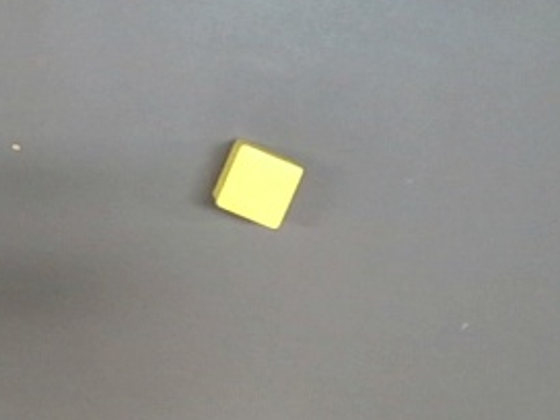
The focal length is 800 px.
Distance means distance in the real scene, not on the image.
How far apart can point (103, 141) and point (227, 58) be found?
0.379 feet

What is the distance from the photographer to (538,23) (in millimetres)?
643

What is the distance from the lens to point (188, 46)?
608 millimetres

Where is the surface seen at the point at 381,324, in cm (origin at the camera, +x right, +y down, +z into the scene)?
(8.0, 9.2, 67.3)

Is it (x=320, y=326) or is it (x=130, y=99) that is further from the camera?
(x=320, y=326)

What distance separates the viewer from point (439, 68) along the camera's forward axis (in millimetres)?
639

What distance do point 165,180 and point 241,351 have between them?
0.507 feet

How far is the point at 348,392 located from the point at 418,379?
5.8cm

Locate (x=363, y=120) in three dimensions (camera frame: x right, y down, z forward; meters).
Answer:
(0.063, -0.071, 0.639)

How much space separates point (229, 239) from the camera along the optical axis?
0.642 m

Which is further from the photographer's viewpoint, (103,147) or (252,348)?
(252,348)

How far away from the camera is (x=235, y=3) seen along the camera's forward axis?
1.990 feet

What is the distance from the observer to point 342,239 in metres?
0.655

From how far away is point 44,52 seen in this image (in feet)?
1.943

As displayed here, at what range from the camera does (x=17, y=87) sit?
1.949ft

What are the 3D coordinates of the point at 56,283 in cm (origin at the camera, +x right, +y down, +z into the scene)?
(-18.0, 5.9, 62.9)

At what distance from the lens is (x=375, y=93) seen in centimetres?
63.6

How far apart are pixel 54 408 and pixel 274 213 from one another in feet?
0.820

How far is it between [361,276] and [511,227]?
126mm

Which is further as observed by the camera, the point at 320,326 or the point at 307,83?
the point at 320,326

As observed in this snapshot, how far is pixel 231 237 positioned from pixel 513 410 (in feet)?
0.914
